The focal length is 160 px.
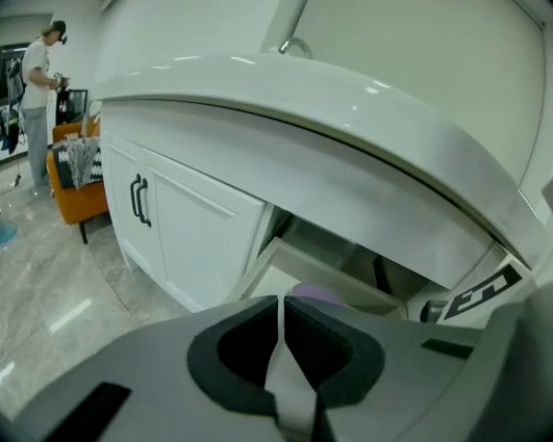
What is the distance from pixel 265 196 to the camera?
18.4 centimetres

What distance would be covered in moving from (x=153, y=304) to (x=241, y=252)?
2.135 ft

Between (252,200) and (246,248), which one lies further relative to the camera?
(246,248)

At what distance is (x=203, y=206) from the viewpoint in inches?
9.02

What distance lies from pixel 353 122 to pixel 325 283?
230 millimetres

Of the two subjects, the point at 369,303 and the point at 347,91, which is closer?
the point at 347,91

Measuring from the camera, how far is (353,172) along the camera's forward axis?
13.7 centimetres

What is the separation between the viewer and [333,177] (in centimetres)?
14.6

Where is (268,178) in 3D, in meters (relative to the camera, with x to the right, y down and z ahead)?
(-0.009, -0.048, 0.173)

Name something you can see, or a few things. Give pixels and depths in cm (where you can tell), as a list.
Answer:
- person (43, 71)
- drawer (308, 265): 24.0 cm
- cloth (317, 294)

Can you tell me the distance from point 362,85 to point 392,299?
284 millimetres

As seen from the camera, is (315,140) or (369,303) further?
(369,303)

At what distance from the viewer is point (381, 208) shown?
13.9 cm

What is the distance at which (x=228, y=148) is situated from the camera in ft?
0.574

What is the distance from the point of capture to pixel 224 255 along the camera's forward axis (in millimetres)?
257

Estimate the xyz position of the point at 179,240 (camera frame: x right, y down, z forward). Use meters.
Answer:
(-0.201, 0.042, 0.298)

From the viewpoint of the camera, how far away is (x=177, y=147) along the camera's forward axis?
0.204 metres

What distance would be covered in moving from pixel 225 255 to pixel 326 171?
204 mm
